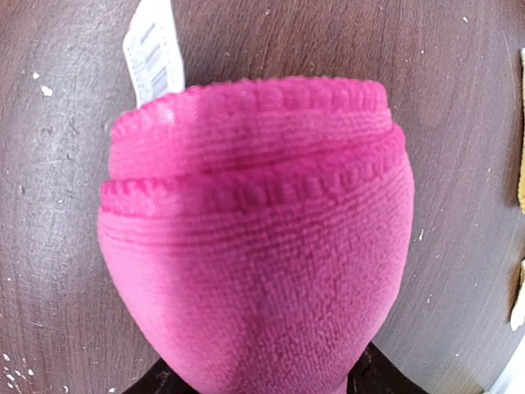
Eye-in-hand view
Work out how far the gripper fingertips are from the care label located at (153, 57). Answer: 0.10 metres
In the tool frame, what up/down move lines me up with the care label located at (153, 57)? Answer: Up by 0.10 metres
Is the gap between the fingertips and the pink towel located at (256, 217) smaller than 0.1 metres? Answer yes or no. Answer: Yes
